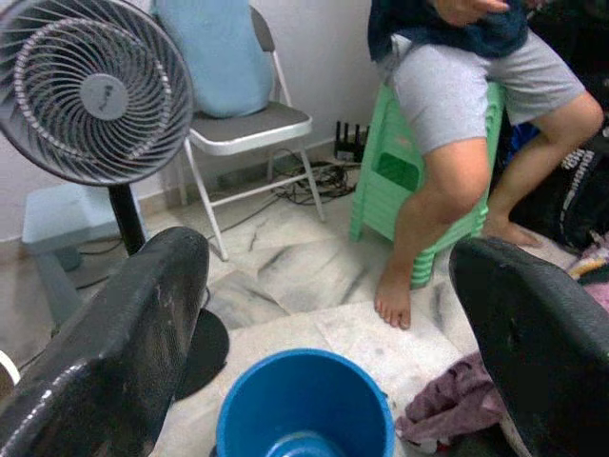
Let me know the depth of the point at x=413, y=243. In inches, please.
Estimated at 37.4 in.
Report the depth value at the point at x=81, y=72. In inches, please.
The depth is 20.2 in.
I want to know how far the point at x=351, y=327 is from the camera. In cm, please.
About 103.1 cm.
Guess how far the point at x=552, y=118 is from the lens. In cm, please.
It's about 96.5 cm away.
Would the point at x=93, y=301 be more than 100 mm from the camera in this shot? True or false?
false
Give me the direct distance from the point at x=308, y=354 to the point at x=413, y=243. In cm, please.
About 41.2 cm.
